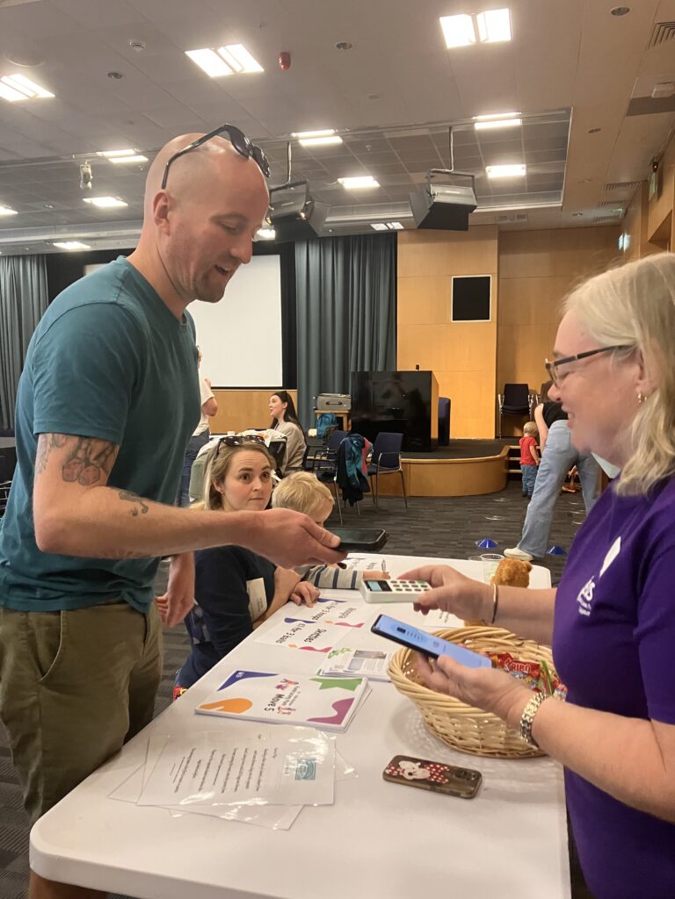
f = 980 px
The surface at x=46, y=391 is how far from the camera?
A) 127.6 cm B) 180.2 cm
A) 127.6 cm
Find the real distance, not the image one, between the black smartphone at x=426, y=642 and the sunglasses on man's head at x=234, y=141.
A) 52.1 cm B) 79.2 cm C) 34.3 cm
B) 79.2 cm
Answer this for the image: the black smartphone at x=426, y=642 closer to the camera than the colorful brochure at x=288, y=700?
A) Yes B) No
A) Yes
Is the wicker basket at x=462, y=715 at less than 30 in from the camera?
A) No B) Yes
A) No
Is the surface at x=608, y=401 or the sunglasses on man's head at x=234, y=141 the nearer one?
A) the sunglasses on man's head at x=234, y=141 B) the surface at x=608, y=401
B) the surface at x=608, y=401
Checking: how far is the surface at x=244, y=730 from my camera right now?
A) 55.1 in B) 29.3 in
A) 55.1 in
